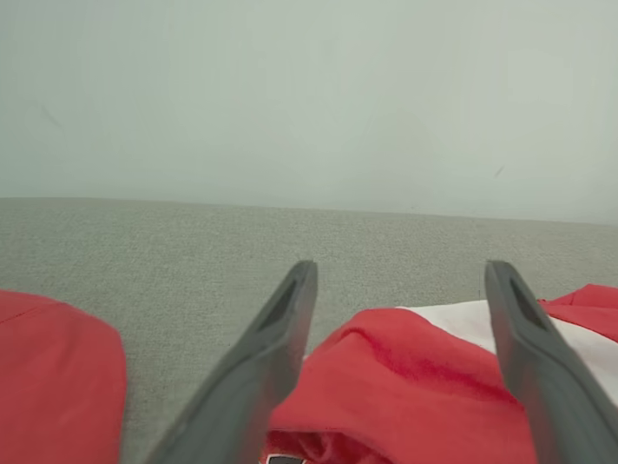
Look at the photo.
[request] does the spot at <116, 462> sit closer to the lens than the spot at <16, 262> does
[reply] yes
[request] Ranking the spot at <50, 226> and the spot at <354, 337> by distance from the camera, which comes out farther?
[reply] spot at <50, 226>
[request] Range to the spot at <422, 322>, in millimeters? No need to be exact. Number only.
[reply] 217
[request] Find the distance between the spot at <70, 334> and the camera. Give it in millimeters. No need to be exact. Number only.
[reply] 218
[request] How distant is the spot at <422, 322> from the spot at <116, 462>, in millimeters? No need to be exact. Number only.
[reply] 151
[request] How far from the camera would you say the spot at <12, 64> is, in millimeters? No need to be exact. Number only.
[reply] 505
